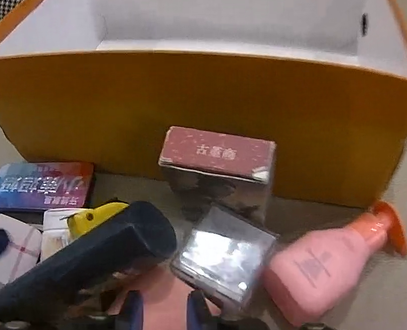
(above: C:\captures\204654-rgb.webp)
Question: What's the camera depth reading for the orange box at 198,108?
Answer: 21.1 cm

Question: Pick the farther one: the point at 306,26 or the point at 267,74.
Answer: the point at 306,26

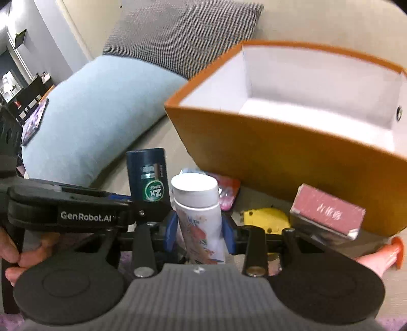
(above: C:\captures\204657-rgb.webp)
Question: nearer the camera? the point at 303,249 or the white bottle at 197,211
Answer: the point at 303,249

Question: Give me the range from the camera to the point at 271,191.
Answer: 20.8 cm

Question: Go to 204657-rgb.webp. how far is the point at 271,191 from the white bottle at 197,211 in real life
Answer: 12.7 cm

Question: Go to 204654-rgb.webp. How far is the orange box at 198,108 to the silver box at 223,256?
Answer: 8.4 cm

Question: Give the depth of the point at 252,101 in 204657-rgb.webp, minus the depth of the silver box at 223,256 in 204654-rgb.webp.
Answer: 15.8 cm

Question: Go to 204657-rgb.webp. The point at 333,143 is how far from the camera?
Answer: 10.7 cm

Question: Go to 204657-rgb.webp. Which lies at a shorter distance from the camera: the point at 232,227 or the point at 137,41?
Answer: the point at 232,227

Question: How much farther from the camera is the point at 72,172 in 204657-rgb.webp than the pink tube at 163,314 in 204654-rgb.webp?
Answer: 12.8 cm

